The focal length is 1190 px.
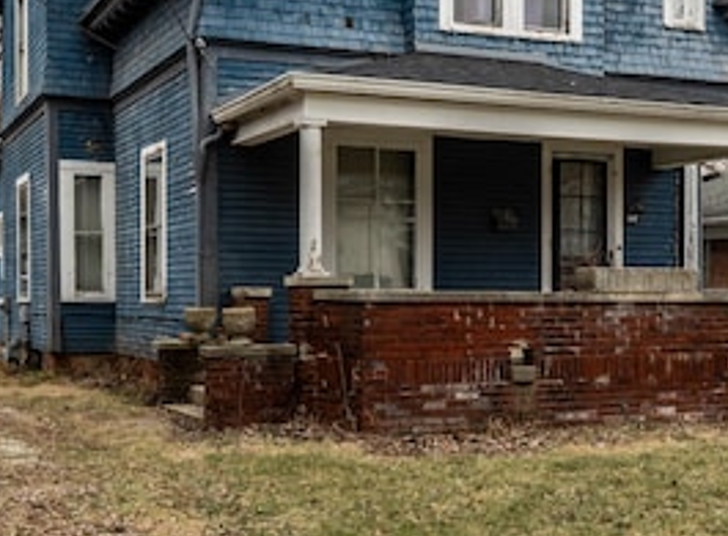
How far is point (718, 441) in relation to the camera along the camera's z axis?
1026cm

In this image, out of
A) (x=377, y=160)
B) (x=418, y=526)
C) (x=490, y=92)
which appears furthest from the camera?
(x=377, y=160)

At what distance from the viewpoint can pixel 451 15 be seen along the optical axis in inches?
533

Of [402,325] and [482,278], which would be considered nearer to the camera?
[402,325]

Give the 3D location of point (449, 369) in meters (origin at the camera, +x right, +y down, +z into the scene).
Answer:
(0.75, 0.88, 10.58)

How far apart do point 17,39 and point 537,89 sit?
9.89 metres

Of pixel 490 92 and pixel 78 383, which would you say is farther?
pixel 78 383

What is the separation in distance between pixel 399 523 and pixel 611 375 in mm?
4699

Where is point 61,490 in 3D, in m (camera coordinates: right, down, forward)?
(-2.03, 1.48, 8.12)

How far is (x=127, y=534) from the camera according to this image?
6.91m

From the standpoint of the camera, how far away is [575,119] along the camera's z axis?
11.8 meters

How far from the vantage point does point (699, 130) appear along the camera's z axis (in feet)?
41.3

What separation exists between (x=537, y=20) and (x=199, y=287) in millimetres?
5156

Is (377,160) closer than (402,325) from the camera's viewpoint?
No

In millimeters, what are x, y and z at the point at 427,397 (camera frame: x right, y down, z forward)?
(549, 1112, 10508)

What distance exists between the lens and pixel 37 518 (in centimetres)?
731

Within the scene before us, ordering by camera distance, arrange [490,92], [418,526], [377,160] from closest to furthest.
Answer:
[418,526]
[490,92]
[377,160]

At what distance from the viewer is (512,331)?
10837 millimetres

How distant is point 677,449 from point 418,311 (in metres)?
2.42

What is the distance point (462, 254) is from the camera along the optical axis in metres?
13.8

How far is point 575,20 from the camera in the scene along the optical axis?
1410 cm

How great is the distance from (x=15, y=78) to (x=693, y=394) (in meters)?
12.3

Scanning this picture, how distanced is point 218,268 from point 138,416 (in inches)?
68.5
